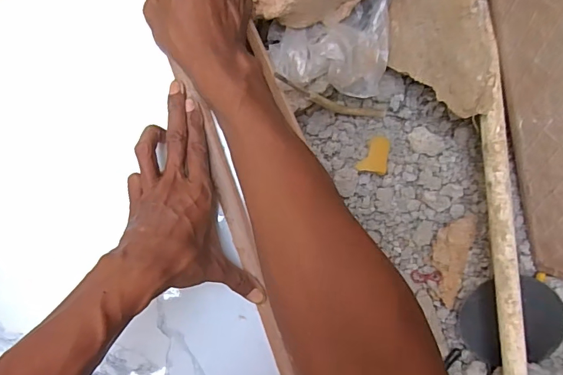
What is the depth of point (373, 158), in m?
0.49
